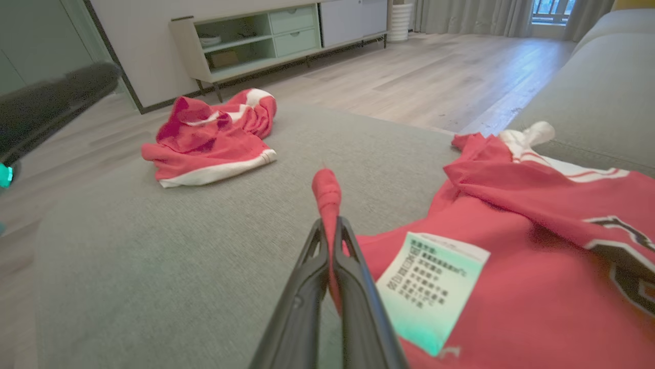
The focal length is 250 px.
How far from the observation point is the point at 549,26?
2452 mm

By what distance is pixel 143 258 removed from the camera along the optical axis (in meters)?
0.22

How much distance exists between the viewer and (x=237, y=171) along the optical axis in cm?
28.8

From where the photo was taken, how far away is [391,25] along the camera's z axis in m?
2.72

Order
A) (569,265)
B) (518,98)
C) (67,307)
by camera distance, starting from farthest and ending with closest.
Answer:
(518,98)
(67,307)
(569,265)

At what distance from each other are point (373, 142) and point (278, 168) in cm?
12.8

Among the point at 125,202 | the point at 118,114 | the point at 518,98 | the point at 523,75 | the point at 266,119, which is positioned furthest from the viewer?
the point at 118,114

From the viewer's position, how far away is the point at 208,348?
0.16 m

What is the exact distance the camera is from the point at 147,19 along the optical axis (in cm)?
156.3

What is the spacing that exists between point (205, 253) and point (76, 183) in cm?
149.7

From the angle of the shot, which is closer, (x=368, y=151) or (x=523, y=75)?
(x=368, y=151)

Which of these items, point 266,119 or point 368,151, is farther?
point 266,119

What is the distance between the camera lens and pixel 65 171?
1.30 meters

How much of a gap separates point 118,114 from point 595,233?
266.4 cm

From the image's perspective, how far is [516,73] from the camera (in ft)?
5.47

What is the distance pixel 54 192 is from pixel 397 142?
5.332 feet

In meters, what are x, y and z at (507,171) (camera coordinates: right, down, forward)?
(0.143, -0.026, 0.198)

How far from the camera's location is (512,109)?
4.070 ft

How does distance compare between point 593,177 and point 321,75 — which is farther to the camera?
point 321,75

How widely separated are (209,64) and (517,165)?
211.0 centimetres

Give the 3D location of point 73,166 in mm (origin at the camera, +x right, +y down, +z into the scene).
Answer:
(-1407, -209, 1337)

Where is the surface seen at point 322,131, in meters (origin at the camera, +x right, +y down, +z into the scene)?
(-0.008, -0.107, 0.371)

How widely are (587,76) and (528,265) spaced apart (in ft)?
2.14
